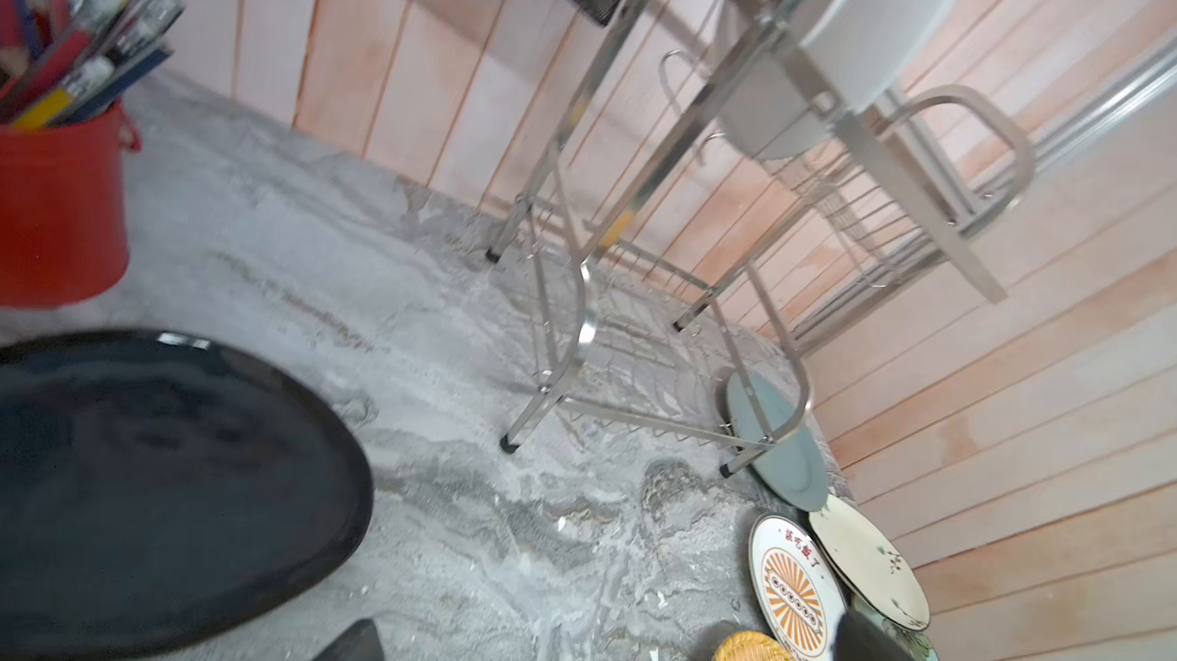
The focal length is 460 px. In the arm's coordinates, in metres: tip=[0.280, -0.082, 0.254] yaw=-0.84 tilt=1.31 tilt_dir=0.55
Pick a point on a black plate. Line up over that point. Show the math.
Black plate: at (170, 478)
Going straight down, the gripper lands: below the picture
Offset right in the picture ≈ -0.136 m
Offset up in the picture ≈ 0.115 m
Picture right, in the arm's axes = (cos(yaw), sin(yaw)) = (cos(-0.84), sin(-0.84)) = (0.667, -0.745)
Picture up, in the arm's axes = (-sin(yaw), cos(yaw)) = (0.745, 0.667)
Move = offset right × picture right + offset up × picture up = -0.136 × (0.667, -0.745) + 0.115 × (0.745, 0.667) = (-0.005, 0.178) m
New position = tip + move = (0.280, -0.082) + (-0.005, 0.178) = (0.275, 0.096) m
Length of the move = √((-0.005)² + 0.178²) = 0.178 m
Lined up before moving (within 0.02 m)? 0.178 ≥ 0.02, so no
